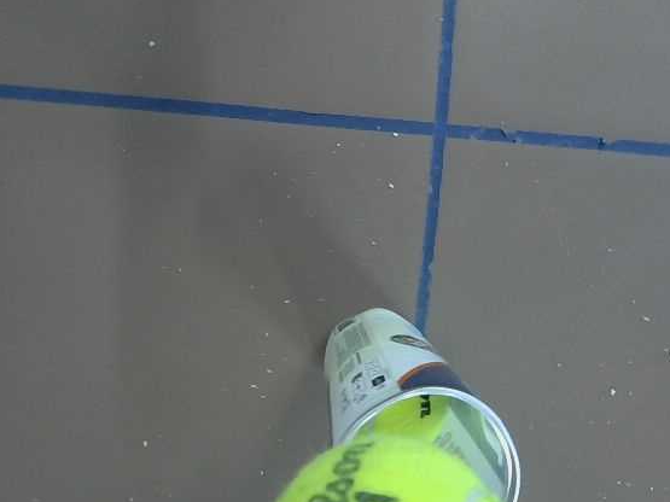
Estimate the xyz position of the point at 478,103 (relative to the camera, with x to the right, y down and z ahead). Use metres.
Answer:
(0.108, -0.111, 0.421)

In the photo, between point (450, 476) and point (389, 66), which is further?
point (389, 66)

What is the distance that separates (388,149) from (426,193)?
0.04 m

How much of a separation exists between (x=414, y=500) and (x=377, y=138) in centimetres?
32.5

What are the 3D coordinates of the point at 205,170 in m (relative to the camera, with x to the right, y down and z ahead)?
(-0.095, -0.059, 0.417)

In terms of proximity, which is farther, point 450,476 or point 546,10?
point 546,10

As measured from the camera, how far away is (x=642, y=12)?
421 millimetres

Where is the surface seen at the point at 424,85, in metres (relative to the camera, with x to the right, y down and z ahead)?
(0.066, -0.123, 0.419)

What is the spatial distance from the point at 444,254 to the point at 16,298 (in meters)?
0.32

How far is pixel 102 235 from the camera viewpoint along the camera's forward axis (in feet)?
1.37

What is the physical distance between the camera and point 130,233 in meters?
0.42

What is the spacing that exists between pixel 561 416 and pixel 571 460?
3.8 centimetres

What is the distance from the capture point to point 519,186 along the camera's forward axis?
427 mm

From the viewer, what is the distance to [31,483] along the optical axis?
43.0cm

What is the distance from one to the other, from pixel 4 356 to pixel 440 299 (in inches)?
13.07

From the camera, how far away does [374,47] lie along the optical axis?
16.35 inches

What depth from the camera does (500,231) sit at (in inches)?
16.90

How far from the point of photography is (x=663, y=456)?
0.45m

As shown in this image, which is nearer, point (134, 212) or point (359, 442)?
point (359, 442)

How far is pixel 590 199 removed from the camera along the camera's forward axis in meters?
0.43

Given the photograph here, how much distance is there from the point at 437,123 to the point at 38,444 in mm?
390

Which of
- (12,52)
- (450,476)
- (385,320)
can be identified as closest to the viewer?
(450,476)

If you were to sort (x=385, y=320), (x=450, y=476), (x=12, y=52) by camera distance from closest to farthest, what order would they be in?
1. (x=450, y=476)
2. (x=385, y=320)
3. (x=12, y=52)
